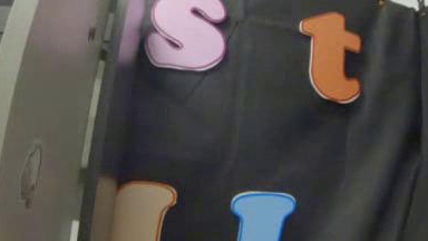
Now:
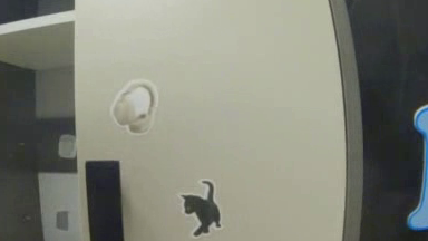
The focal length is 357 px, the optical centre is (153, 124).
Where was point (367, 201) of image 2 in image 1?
out of view
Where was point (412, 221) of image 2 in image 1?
out of view
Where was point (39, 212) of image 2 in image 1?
out of view
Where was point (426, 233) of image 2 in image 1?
out of view
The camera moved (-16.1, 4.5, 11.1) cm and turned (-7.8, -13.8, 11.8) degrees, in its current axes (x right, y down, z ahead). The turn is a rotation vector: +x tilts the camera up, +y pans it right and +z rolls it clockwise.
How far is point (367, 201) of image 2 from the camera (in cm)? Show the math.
Same point in image 1: out of view, so can't triangulate
Depth by eye ≈ 62.9 cm
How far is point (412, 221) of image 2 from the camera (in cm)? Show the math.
Same point in image 1: out of view, so can't triangulate
Depth by eye ≈ 59.8 cm
